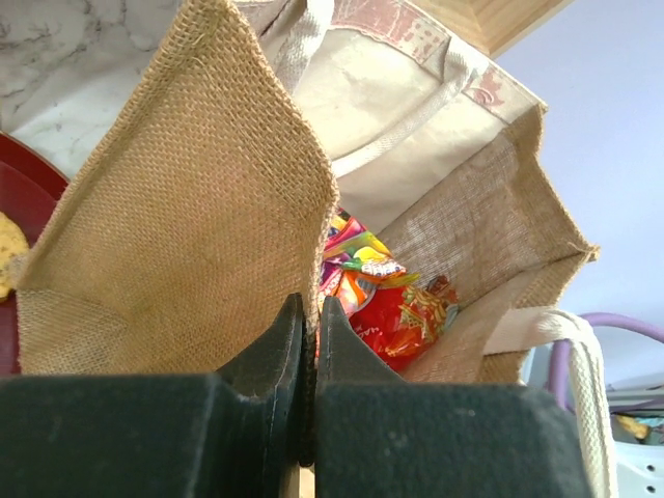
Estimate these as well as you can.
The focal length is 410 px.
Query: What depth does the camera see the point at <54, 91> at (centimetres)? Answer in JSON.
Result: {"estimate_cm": 34.3}
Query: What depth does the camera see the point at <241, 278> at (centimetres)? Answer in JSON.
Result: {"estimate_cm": 17.8}
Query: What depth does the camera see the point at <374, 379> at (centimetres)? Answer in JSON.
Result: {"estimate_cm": 7.7}
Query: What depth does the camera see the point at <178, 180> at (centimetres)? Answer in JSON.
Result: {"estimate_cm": 16.7}
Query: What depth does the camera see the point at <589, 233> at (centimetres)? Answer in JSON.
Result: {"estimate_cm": 58.6}
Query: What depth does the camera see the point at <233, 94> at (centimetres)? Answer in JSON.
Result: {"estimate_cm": 13.9}
